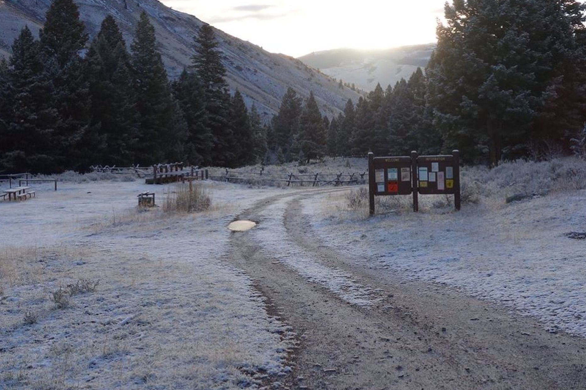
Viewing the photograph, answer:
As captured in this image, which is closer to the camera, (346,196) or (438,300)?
(438,300)

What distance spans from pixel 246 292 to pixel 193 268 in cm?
257

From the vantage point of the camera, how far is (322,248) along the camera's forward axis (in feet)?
52.3

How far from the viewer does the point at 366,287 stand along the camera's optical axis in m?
11.6

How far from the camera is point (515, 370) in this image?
23.9 ft

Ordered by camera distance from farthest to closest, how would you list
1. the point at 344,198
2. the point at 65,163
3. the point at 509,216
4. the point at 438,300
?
1. the point at 65,163
2. the point at 344,198
3. the point at 509,216
4. the point at 438,300

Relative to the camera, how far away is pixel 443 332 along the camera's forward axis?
8750 mm

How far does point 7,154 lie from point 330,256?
4681cm

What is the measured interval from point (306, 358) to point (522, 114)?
35.6 m

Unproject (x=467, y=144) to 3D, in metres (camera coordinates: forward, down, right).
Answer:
(44.72, -3.46, 11.93)

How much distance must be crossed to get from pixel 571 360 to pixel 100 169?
165 feet

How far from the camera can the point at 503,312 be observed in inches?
381

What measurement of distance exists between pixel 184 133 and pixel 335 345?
58364 millimetres

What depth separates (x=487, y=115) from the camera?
41551 millimetres

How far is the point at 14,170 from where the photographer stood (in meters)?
55.8

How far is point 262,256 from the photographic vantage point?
1508cm

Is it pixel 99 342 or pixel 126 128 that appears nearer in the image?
pixel 99 342

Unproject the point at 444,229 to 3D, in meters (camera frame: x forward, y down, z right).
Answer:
(16.61, 0.85, 3.82)

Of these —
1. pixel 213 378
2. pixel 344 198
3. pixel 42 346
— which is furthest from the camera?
pixel 344 198

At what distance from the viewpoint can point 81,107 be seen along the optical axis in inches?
2308

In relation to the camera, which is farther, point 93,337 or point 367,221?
point 367,221

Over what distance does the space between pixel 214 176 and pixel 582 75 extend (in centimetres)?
2600

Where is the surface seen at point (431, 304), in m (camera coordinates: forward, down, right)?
(10.29, 1.68, 2.14)
